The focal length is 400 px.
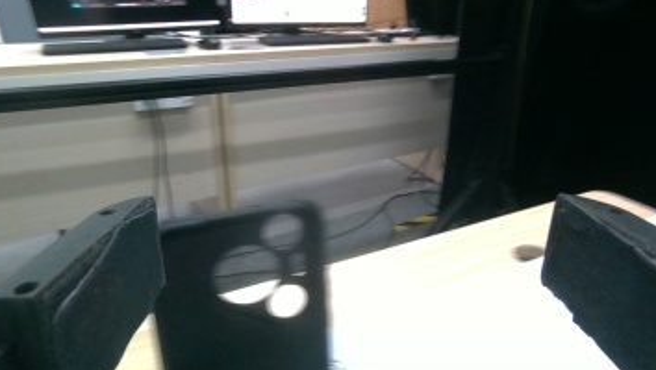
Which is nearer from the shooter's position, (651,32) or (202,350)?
(202,350)

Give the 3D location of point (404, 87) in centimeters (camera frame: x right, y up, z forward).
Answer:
(32.5, 41.4, 172.4)

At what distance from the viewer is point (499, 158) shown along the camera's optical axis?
1.468 meters

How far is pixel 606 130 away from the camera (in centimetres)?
129.5

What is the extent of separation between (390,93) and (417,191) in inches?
25.49

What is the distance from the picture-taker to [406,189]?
2.154 m

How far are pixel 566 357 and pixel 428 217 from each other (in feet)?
5.318

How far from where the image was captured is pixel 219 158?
1392mm

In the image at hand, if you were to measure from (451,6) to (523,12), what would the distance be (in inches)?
29.14

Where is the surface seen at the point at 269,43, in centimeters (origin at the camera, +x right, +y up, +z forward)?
(-21.9, 52.9, 149.3)

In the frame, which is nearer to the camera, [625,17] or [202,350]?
[202,350]

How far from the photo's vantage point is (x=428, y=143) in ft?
6.316

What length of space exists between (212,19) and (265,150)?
548 millimetres

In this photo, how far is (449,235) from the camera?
49.7cm

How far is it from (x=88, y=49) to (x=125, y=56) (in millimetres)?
160

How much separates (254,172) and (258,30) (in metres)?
0.593

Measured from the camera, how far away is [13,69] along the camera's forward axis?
0.976 meters

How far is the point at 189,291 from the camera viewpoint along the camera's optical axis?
16.7 centimetres

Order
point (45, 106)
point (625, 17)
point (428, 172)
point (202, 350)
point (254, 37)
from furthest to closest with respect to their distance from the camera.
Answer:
1. point (428, 172)
2. point (254, 37)
3. point (625, 17)
4. point (45, 106)
5. point (202, 350)

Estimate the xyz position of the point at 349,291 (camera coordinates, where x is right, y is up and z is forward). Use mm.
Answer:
(20, -104, 394)

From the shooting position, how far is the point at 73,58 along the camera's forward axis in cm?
111.9

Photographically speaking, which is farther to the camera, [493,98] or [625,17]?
[493,98]

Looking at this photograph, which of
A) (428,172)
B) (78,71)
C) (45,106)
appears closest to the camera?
(45,106)
